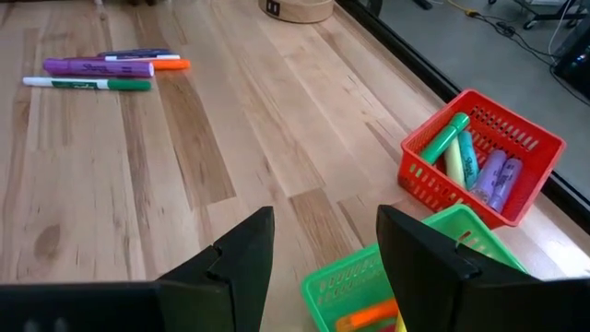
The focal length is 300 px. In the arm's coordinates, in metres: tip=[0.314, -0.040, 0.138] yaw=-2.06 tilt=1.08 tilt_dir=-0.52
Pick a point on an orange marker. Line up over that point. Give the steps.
Orange marker: at (383, 310)
Going straight down, the gripper lands at: (305, 299)
Offset right in the picture: about 0.060 m
Offset up in the picture: about 0.006 m (measured in the arm's xy plane; from this camera angle, the point appears below the landing spot)
Picture right, in the arm's axes = (cos(yaw), sin(yaw)) = (cos(-2.06), sin(-2.06)) = (-0.470, -0.883)
Picture up, in the arm's axes = (-sin(yaw), cos(yaw)) = (0.883, -0.470)
Move = offset right * picture right + offset up * picture up = 0.060 * (-0.470, -0.883) + 0.006 * (0.883, -0.470) = (-0.023, -0.056) m
Target = tip + move = (0.314, -0.040) + (-0.023, -0.056) = (0.291, -0.096) m
Length of the move = sqrt((-0.023)^2 + (-0.056)^2) = 0.061 m
Lined up already (within 0.02 m)? 0.061 >= 0.02, so no
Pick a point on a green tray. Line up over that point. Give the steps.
Green tray: at (345, 287)
Going straight down, the gripper lands at: (305, 299)
Offset right in the picture: about 0.033 m
Offset up in the picture: about 0.021 m
Picture right, in the arm's axes = (cos(yaw), sin(yaw)) = (cos(-2.06), sin(-2.06)) = (-0.470, -0.883)
Picture up, in the arm's axes = (-sin(yaw), cos(yaw)) = (0.883, -0.470)
Move = offset right * picture right + offset up * picture up = 0.033 * (-0.470, -0.883) + 0.021 * (0.883, -0.470) = (0.003, -0.039) m
Target = tip + move = (0.314, -0.040) + (0.003, -0.039) = (0.317, -0.079) m
Length of the move = sqrt(0.003^2 + (-0.039)^2) = 0.039 m
Lined up already (within 0.02 m)? 0.039 >= 0.02, so no
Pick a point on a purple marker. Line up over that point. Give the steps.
Purple marker: at (513, 166)
Going straight down, the gripper lands at: (305, 299)
Offset right in the picture: about 0.230 m
Offset up in the picture: about 0.154 m
Picture right, in the arm's axes = (cos(yaw), sin(yaw)) = (cos(-2.06), sin(-2.06)) = (-0.470, -0.883)
Picture up, in the arm's axes = (-sin(yaw), cos(yaw)) = (0.883, -0.470)
Move = offset right * picture right + offset up * picture up = 0.230 * (-0.470, -0.883) + 0.154 * (0.883, -0.470) = (0.028, -0.275) m
Target = tip + move = (0.314, -0.040) + (0.028, -0.275) = (0.342, -0.315) m
Length of the move = sqrt(0.028^2 + (-0.275)^2) = 0.276 m
Lined up already (within 0.02 m)? 0.276 >= 0.02, so no
